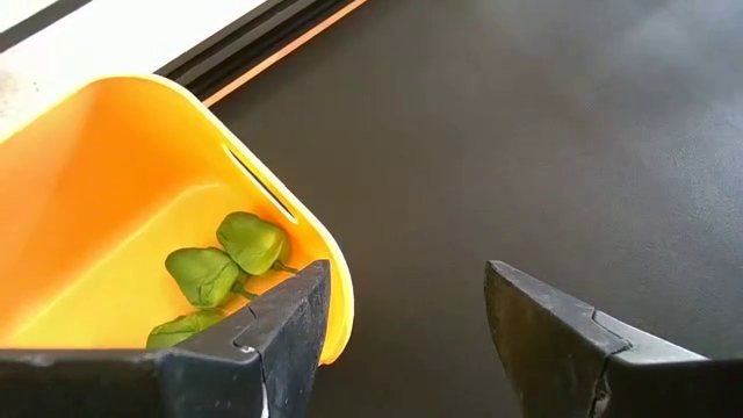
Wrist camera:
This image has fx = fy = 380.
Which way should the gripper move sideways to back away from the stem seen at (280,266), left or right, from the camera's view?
right
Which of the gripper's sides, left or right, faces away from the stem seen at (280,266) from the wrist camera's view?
right
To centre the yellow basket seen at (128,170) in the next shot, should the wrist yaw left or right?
left
